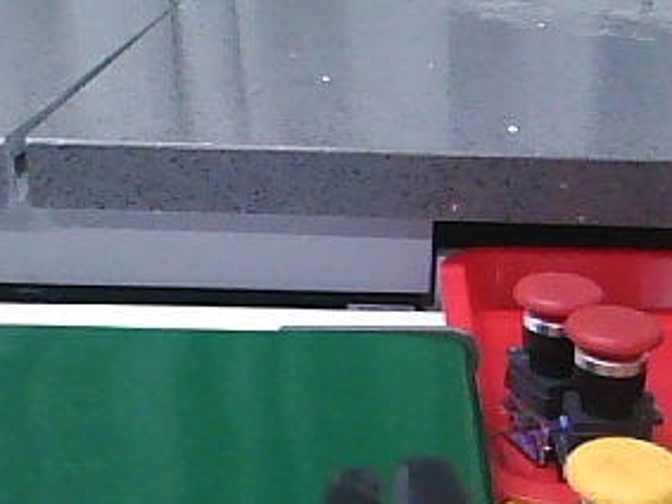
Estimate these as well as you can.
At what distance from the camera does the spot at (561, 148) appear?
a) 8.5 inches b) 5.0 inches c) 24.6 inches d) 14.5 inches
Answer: c
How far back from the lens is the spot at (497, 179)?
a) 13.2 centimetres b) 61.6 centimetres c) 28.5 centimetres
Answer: b
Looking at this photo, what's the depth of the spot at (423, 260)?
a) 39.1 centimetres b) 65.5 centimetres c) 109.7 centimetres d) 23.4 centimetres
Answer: b
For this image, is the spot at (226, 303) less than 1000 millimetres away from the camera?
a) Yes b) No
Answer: a
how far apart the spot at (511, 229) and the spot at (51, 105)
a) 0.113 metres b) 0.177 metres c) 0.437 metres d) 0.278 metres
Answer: d
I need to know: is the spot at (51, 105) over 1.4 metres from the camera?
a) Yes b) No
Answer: b
